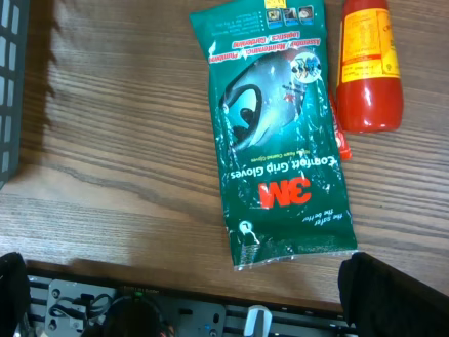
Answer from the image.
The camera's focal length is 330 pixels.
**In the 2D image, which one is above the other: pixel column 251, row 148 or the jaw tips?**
pixel column 251, row 148

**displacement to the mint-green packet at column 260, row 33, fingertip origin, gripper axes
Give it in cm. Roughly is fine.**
7 cm to the right / 3 cm up / 29 cm forward

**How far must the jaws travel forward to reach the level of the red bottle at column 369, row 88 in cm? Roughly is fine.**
25 cm

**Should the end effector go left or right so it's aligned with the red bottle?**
right

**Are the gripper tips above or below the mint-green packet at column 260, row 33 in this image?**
below

